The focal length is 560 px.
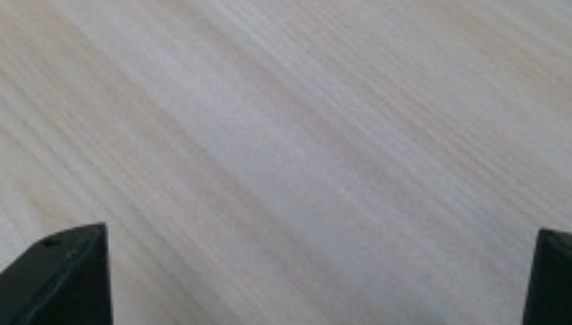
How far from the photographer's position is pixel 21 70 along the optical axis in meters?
0.15

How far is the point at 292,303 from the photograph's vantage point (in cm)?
12.4

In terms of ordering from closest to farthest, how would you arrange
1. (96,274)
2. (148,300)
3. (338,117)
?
(96,274), (148,300), (338,117)

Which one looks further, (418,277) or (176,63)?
(176,63)

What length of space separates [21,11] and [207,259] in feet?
0.30

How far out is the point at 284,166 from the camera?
139 millimetres

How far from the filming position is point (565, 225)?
0.434ft

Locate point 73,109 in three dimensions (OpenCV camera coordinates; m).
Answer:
(-0.056, -0.014, 0.146)

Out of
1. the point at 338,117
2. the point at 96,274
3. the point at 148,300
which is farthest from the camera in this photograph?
the point at 338,117

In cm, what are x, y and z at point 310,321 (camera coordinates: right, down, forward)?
(0.5, 3.5, 12.2)

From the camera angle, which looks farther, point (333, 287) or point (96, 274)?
point (333, 287)

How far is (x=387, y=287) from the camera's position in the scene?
126 millimetres

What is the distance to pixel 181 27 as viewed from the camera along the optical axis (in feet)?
0.52

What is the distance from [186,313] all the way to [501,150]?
0.09 metres

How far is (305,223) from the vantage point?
133 mm

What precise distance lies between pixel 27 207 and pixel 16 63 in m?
0.04

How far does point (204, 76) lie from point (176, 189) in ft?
0.11

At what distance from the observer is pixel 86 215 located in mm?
133

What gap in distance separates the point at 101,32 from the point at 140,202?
53 millimetres

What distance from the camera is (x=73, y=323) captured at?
0.08 m

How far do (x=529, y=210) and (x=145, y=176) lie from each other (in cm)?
9.2

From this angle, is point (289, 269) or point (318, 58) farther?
point (318, 58)

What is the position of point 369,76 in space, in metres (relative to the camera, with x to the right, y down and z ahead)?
(0.022, -0.022, 0.150)
